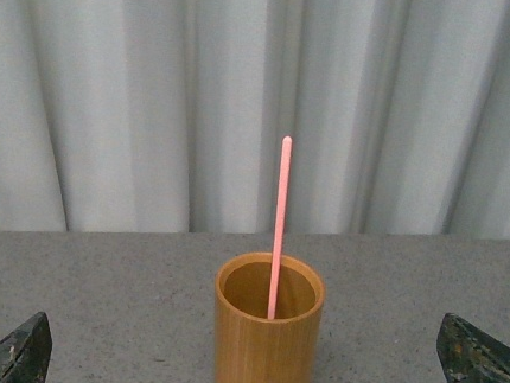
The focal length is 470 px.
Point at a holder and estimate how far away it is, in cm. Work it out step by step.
Position in the image: (269, 361)
Opposite edges: (215, 344), (314, 344)
Size in pixels = 314 − 215 = 99 px
Physical size ≈ 7.5 cm
Depth = focal length × physical size / size in pixels = 470 × 7.5 / 99 = 35.6 cm
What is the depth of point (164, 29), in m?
0.527
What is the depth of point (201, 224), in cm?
69.5
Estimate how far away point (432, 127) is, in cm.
59.3
